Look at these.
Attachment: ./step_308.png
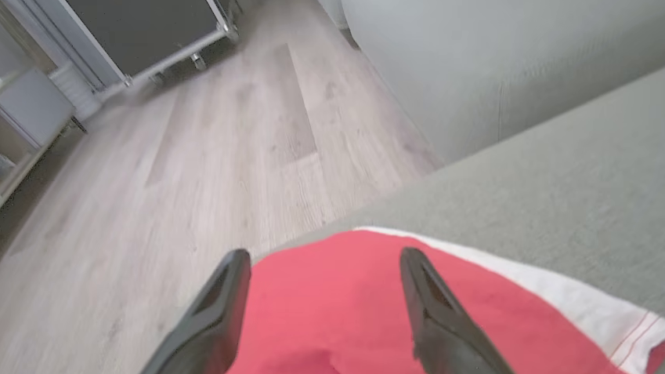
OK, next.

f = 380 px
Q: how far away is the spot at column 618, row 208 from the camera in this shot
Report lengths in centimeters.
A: 25.8
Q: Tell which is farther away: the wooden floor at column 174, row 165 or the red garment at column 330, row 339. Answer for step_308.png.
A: wooden floor
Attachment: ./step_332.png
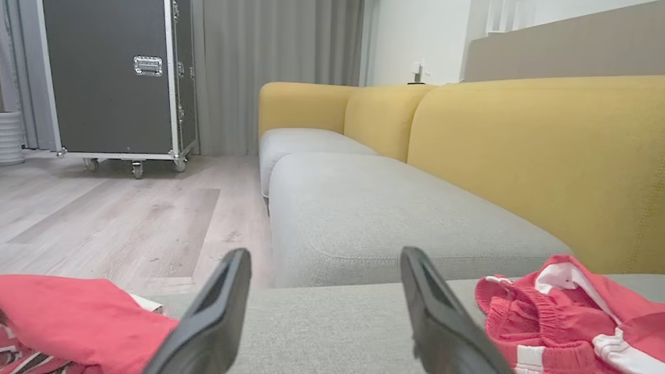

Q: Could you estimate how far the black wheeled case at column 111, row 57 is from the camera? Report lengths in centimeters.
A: 222.1
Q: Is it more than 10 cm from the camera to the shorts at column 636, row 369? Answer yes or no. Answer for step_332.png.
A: Yes
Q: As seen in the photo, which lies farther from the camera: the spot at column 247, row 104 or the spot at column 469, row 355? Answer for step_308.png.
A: spot at column 247, row 104
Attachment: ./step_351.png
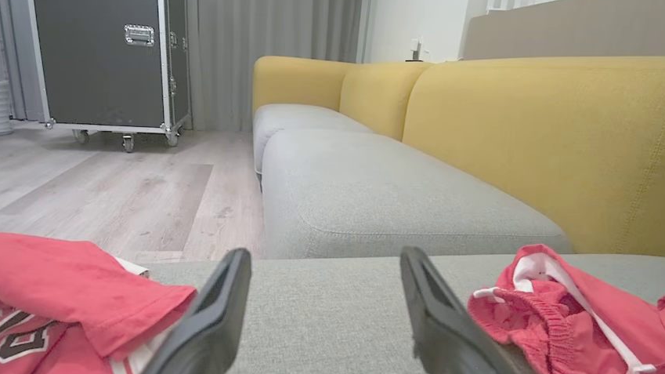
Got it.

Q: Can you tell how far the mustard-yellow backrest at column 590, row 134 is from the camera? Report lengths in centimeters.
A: 78.8
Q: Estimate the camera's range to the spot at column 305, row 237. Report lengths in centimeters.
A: 65.4
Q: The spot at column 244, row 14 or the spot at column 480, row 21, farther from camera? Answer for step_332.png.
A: spot at column 244, row 14
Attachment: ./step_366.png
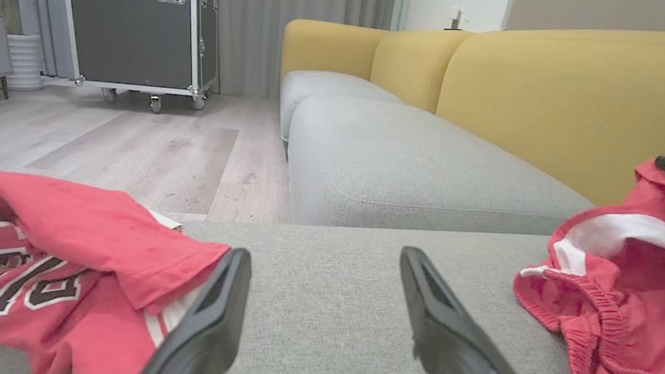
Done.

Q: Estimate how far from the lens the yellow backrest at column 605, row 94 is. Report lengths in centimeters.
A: 83.0
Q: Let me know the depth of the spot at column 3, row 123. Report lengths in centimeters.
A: 182.7
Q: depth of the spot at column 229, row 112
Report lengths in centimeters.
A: 268.5
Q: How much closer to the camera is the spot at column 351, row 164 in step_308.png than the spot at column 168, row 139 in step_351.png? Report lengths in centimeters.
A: 144.7
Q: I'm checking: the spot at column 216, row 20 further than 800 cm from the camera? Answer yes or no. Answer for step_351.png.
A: No
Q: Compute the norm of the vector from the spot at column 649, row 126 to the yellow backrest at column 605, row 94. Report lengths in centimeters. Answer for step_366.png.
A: 13.8
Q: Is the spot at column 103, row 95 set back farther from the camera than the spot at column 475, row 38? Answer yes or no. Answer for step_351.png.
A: Yes
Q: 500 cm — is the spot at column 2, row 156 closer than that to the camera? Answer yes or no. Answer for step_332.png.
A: Yes
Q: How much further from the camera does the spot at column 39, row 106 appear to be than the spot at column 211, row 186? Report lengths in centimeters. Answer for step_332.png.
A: 68.7
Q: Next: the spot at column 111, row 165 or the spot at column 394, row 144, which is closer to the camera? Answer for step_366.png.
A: spot at column 394, row 144
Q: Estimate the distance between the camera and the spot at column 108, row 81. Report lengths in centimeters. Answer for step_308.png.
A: 317.1
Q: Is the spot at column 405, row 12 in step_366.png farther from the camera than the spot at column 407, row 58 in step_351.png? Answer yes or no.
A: Yes
